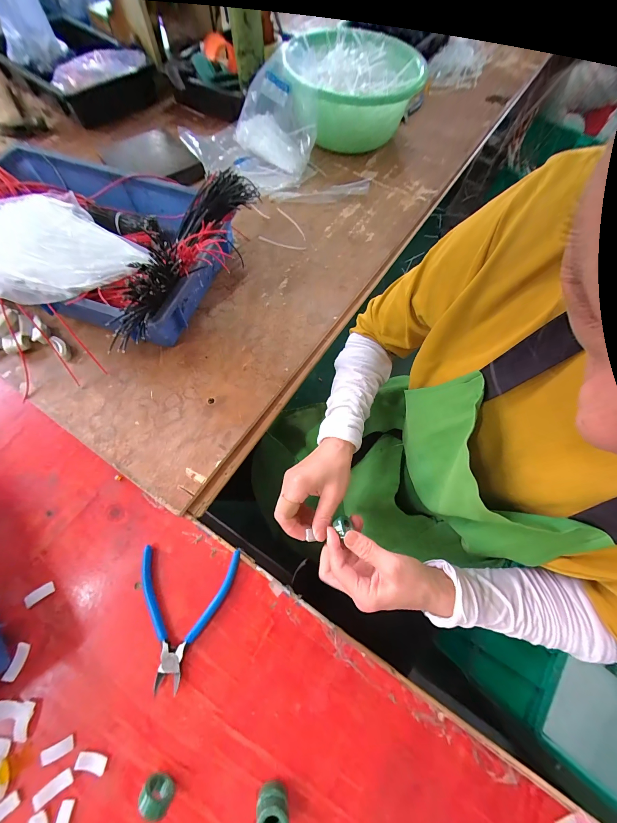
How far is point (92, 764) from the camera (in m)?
0.286
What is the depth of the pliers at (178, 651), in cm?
33.1
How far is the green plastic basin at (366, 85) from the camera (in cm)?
66.8
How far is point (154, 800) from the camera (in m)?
0.264
